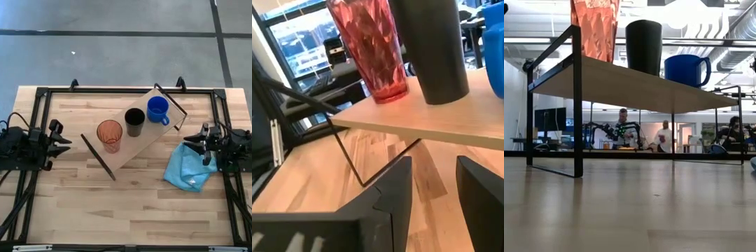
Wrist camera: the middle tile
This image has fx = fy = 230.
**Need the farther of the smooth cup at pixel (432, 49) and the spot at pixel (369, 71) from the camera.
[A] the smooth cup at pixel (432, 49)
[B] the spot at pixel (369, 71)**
B

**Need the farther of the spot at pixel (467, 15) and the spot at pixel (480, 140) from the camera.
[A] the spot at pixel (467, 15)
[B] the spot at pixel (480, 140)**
A

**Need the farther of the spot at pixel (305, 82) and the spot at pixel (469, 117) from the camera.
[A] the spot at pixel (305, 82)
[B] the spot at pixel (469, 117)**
A

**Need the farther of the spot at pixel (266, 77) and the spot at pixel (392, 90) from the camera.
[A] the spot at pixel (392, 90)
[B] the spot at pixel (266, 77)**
B

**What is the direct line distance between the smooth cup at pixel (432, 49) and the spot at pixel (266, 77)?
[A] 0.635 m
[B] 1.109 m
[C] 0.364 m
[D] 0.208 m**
A

